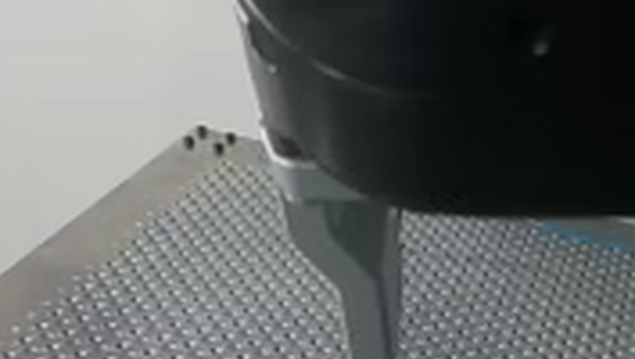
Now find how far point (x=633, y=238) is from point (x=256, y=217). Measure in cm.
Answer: ~35.0 centimetres
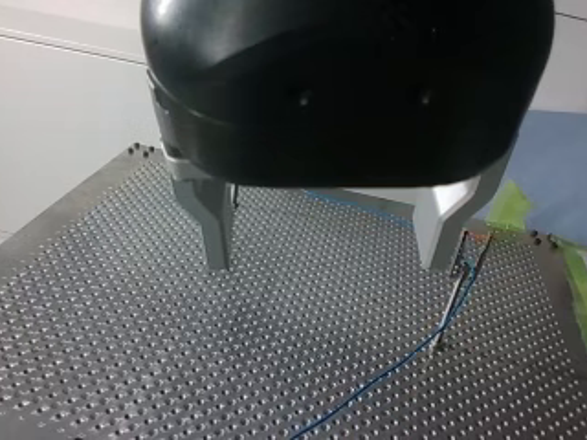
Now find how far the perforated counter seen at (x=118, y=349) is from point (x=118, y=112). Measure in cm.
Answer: ~114.1 centimetres
